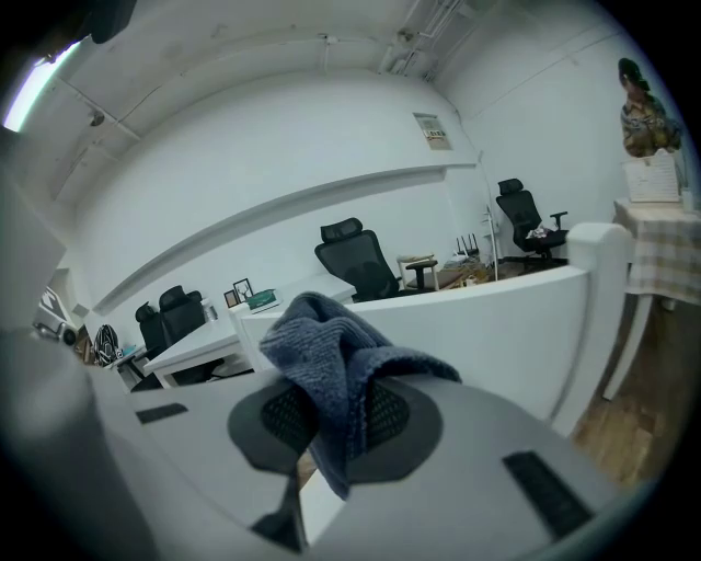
Input: Compute the depth of point [300, 244] in camera coordinates. Tell me briefly.
Output: Somewhere near 1.46 m.
Input: Verify: point [354, 218] has smaller depth from the camera than point [480, 195]. Answer yes or no.
Output: Yes
Input: What's the range from the camera to point [355, 129]? Tell me briefly.
Output: 1.28 m from the camera.
Input: What's the distance to point [400, 268] from the camera position? Tell me briefly.
Output: Close to 1.37 m.
Input: What distance separates point [375, 248] from the camera? Answer in a sentence.
Output: Point [375, 248] sits about 1.30 m away.
